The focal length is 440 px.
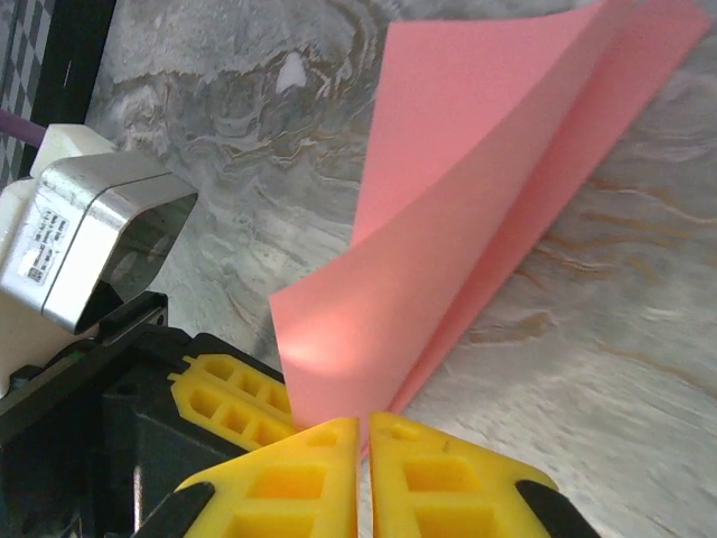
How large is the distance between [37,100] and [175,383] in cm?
37.9

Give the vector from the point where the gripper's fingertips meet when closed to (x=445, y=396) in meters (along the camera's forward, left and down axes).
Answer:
(0.040, -0.025, 0.003)

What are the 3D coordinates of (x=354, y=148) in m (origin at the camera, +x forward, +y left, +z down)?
(0.167, 0.002, -0.046)

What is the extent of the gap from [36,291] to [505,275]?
12.2cm

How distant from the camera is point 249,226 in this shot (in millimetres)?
211

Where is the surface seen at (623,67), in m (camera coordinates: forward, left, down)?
(0.105, -0.064, -0.049)

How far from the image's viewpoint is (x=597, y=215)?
4.24 inches

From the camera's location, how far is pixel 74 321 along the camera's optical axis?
109 mm

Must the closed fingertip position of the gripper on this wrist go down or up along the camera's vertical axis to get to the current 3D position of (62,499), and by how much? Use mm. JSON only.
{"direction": "down", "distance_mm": 31}

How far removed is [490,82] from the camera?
0.128 meters

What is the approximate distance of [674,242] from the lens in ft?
0.316

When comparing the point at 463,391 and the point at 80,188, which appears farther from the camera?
the point at 463,391

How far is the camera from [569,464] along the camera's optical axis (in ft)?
0.355

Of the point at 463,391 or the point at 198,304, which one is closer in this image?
the point at 463,391

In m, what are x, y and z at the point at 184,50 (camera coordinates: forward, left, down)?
(0.275, 0.111, -0.138)

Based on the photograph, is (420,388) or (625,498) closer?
(625,498)

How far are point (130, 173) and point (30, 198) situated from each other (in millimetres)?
23

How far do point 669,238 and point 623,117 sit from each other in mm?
31

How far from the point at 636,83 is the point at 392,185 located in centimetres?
7.5

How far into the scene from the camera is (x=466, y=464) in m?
0.069

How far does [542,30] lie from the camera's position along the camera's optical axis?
118 mm

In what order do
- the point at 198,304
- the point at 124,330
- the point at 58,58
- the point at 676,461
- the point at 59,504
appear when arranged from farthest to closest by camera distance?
the point at 58,58 → the point at 198,304 → the point at 124,330 → the point at 59,504 → the point at 676,461

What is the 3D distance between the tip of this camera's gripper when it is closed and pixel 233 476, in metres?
0.034

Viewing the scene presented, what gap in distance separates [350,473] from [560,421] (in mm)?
68

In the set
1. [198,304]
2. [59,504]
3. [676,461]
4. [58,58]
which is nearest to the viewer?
[676,461]

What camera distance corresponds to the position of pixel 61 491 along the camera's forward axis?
12.4 centimetres

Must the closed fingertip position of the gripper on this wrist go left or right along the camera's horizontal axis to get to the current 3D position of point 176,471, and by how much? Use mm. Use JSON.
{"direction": "left", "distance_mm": 54}
